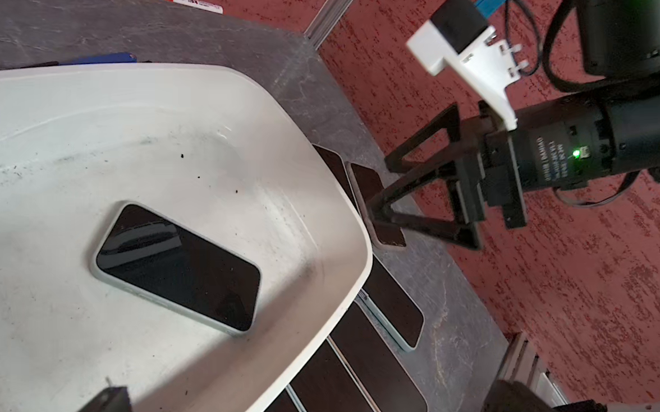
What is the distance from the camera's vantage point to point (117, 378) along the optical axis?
0.274 m

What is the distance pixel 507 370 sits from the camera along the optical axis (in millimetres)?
635

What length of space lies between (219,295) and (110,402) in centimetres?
27.3

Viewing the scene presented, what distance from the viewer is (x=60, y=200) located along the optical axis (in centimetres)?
30.8

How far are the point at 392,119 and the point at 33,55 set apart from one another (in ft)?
2.049

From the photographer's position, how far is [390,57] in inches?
31.08

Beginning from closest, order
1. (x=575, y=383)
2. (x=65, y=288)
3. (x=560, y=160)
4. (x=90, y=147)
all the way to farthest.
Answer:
(x=560, y=160)
(x=65, y=288)
(x=90, y=147)
(x=575, y=383)

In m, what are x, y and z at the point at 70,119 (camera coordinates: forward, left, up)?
(0.313, 0.225, 0.071)

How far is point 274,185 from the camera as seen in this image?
0.485 m

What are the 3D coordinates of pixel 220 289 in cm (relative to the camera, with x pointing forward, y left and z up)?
(35.5, 10.4, -7.3)

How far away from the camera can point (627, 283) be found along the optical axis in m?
0.634

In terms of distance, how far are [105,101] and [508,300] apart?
727 mm

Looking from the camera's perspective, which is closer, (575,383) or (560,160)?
(560,160)

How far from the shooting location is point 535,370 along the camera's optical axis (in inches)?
27.23

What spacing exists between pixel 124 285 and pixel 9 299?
73mm

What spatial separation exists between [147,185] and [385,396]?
0.327m

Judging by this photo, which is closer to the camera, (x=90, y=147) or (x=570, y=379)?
(x=90, y=147)

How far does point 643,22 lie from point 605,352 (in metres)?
0.627

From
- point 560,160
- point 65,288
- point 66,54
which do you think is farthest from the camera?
point 66,54

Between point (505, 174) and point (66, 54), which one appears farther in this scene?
point (66, 54)

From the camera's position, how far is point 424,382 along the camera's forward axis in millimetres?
495

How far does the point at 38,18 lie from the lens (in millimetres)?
387

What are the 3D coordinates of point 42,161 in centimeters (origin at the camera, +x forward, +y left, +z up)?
(31.2, 24.7, 3.6)
